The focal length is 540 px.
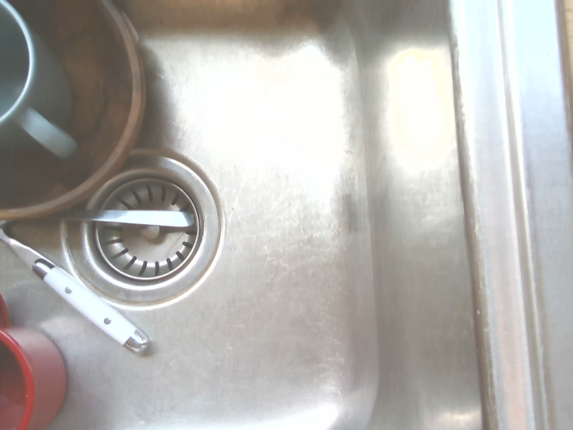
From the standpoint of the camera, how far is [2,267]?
1.053ft
